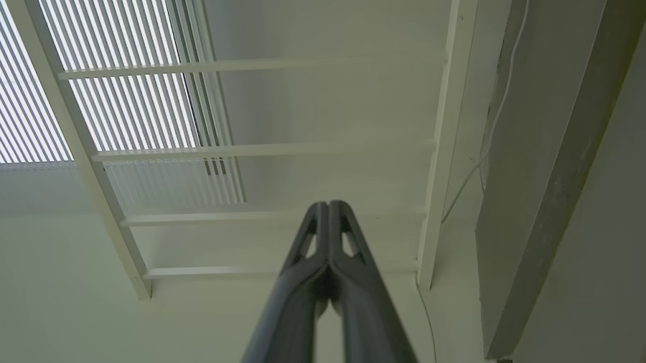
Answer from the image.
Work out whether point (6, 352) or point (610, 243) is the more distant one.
Point (6, 352)

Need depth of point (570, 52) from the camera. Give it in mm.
593 millimetres

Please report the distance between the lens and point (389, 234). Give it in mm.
1044 millimetres

